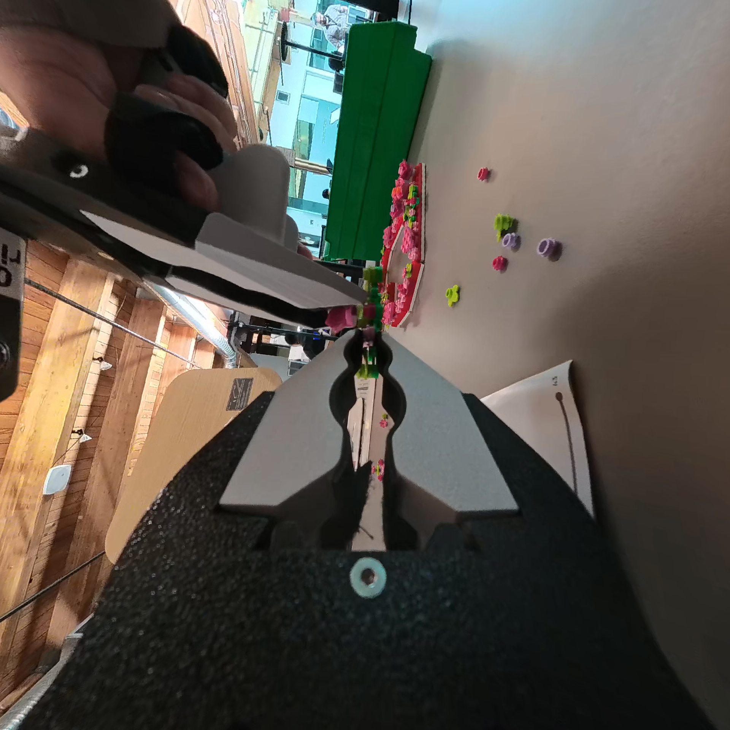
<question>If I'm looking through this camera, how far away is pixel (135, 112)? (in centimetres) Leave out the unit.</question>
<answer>10.6</answer>
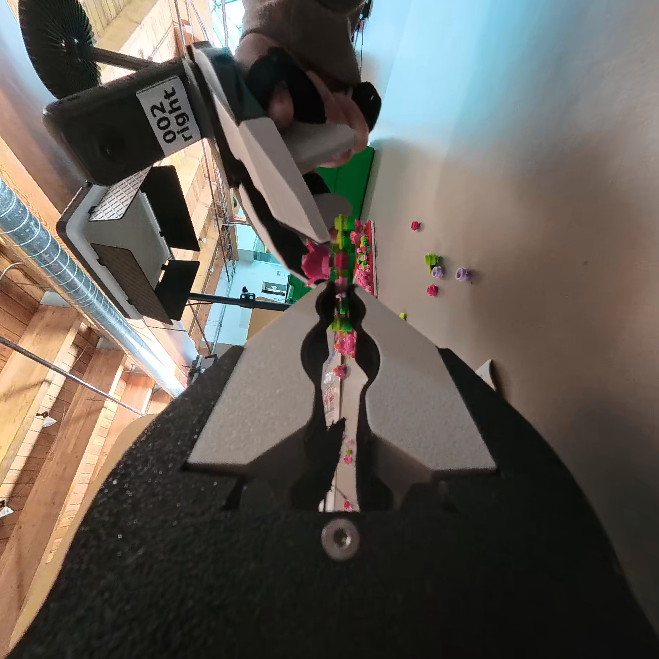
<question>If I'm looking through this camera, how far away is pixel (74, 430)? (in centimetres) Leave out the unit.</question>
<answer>405.0</answer>
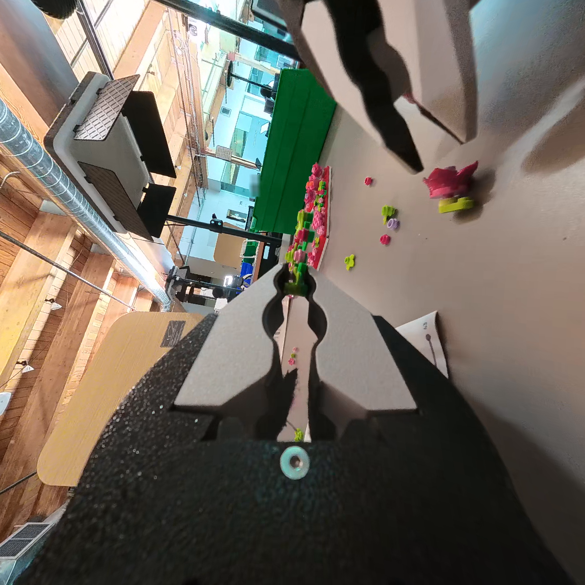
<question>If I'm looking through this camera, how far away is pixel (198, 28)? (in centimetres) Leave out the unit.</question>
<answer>456.3</answer>
